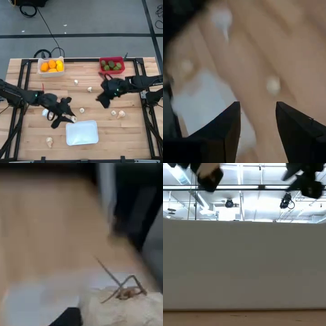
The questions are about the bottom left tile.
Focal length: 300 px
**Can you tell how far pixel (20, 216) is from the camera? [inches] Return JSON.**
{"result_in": 19.2}

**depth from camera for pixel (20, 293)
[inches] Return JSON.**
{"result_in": 10.7}

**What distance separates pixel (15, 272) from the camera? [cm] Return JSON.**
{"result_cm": 39.0}

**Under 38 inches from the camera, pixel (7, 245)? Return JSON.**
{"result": true}

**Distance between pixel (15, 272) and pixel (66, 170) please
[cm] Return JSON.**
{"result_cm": 30.8}

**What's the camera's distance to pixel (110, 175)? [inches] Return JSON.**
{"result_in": 22.9}

